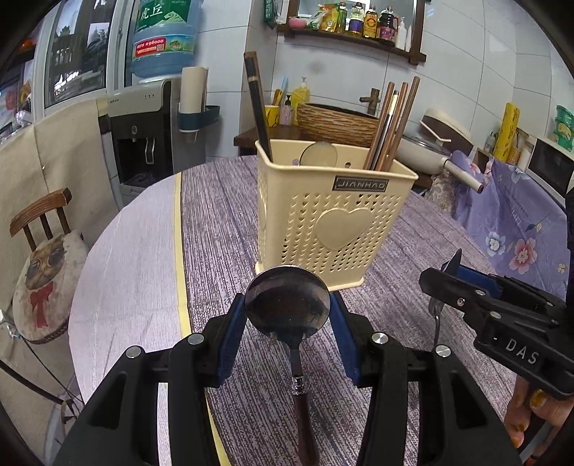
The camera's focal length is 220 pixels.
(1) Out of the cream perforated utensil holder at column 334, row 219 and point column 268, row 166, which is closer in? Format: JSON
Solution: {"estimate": "point column 268, row 166"}
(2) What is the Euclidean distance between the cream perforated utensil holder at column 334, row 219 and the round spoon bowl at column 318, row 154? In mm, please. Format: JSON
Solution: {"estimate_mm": 68}
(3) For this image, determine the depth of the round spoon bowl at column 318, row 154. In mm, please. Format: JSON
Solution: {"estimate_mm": 199}
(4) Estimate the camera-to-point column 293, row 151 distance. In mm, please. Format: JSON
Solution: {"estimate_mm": 199}
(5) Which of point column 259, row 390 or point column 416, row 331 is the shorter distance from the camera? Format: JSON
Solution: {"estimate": "point column 259, row 390"}
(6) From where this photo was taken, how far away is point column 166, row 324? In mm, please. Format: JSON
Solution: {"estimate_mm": 192}
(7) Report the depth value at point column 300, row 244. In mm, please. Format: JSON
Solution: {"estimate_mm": 190}
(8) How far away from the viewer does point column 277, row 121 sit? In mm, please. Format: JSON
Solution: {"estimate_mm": 976}
